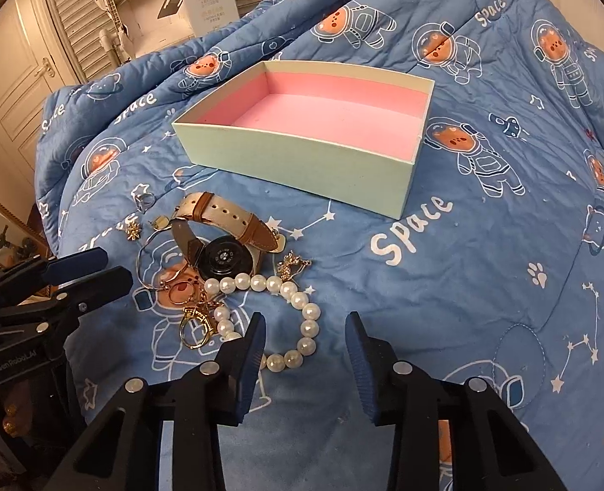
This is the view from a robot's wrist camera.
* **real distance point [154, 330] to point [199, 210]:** 3.3 inches
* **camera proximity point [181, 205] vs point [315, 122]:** Point [181, 205]
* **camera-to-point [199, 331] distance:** 5.4 inches
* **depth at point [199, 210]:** 4.7 inches
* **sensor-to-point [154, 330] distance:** 5.4 inches
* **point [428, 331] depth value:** 4.9 inches
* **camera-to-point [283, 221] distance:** 7.0 inches
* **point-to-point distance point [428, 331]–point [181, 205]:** 5.9 inches
